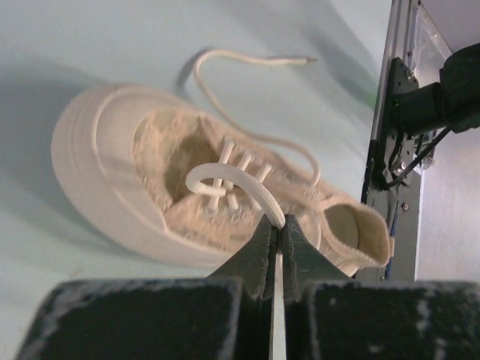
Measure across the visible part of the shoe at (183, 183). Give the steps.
Physical span: about 23.2 cm
Opposite edges: (52, 141), (392, 250)
Apparent span = sqrt((392 - 52)^2 + (250 - 141)^2) = 357 px
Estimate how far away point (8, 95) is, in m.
0.181
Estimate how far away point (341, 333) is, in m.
0.031
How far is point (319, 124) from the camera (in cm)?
36.1
